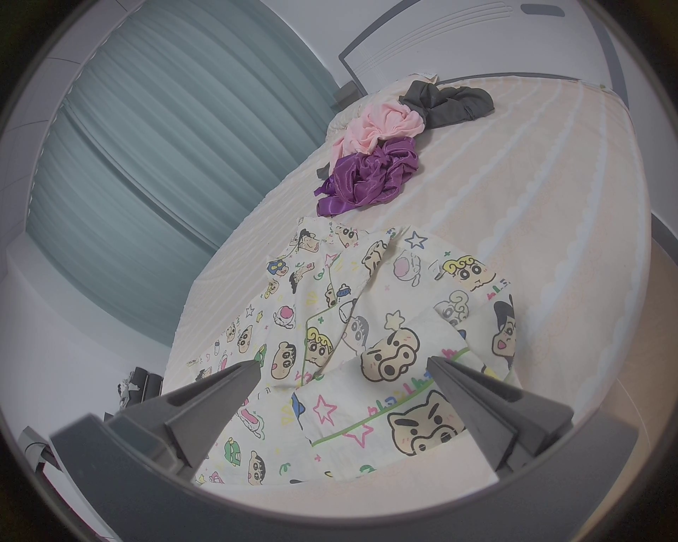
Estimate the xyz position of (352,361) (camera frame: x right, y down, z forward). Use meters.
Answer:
(0.012, 0.079, 0.149)

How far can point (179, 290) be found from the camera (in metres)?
1.469

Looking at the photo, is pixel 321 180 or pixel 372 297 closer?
pixel 372 297

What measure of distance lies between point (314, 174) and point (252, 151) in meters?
0.934

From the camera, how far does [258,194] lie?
1.368m

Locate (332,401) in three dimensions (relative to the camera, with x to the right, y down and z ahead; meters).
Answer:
(-0.005, 0.111, 0.137)

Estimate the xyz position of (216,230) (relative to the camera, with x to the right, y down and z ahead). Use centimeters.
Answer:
(-104.5, -34.7, 137.7)

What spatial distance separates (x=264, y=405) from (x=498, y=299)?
27.7 cm

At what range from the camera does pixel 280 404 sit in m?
0.181

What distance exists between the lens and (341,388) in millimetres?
139

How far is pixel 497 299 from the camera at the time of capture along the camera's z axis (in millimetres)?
119

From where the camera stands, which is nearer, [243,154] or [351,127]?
[351,127]

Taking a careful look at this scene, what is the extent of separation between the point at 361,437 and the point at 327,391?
0.164ft

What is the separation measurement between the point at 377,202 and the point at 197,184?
60.76 inches

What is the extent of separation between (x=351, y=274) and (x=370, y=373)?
12.5 cm

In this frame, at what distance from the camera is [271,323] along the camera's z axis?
28.9cm

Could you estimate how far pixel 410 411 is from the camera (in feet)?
0.338

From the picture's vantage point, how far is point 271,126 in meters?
1.129

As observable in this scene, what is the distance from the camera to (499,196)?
0.551ft

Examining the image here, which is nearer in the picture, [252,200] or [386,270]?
[386,270]

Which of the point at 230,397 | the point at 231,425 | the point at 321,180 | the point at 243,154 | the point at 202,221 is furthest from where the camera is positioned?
the point at 202,221

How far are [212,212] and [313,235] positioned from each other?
1.446 metres

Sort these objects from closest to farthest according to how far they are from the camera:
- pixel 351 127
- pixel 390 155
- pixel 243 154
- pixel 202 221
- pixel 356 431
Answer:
1. pixel 356 431
2. pixel 390 155
3. pixel 351 127
4. pixel 243 154
5. pixel 202 221
